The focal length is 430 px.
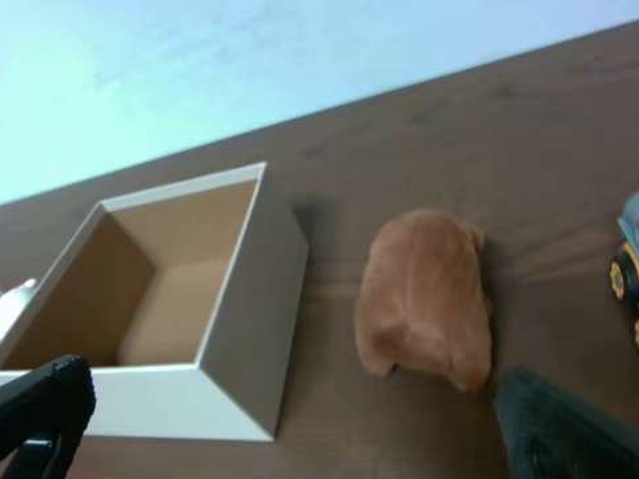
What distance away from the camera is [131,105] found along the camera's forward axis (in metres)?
0.633

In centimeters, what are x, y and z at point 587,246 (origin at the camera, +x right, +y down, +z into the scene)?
(18.9, 0.5, 31.6)

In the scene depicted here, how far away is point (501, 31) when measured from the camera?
0.523 metres

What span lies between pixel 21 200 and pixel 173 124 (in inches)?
13.89

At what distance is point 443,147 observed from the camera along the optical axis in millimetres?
449

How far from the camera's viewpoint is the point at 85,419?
0.302ft

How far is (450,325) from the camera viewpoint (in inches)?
9.63

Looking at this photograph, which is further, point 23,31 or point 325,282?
point 23,31

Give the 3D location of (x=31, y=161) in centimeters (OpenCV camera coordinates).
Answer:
(-51.3, -13.9, 73.0)

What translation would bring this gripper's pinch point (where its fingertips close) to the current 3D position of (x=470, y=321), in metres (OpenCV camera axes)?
(0.091, 0.012, 0.155)

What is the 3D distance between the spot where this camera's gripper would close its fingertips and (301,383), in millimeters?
229

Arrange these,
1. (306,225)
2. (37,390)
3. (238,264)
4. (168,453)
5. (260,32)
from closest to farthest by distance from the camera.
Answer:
(37,390) → (238,264) → (168,453) → (306,225) → (260,32)

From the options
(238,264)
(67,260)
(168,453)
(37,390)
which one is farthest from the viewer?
(67,260)

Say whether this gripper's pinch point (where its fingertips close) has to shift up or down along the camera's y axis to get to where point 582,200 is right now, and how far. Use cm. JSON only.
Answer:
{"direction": "up", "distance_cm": 6.5}

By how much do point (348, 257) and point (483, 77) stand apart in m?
0.295

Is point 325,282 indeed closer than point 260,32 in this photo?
Yes

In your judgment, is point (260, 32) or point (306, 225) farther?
point (260, 32)

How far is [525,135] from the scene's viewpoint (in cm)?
42.1

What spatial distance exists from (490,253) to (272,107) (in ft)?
1.303

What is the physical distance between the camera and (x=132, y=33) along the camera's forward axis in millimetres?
554

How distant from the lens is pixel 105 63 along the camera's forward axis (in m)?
0.586

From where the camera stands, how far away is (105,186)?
659 millimetres

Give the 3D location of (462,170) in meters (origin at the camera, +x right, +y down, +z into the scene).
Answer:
(0.134, -0.065, 0.416)

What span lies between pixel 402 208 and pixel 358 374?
168mm

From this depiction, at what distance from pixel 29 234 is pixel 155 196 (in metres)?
0.401

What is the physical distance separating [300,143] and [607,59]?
341mm

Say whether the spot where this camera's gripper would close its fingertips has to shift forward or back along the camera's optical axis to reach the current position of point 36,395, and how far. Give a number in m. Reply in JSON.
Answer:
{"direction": "back", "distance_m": 0.020}
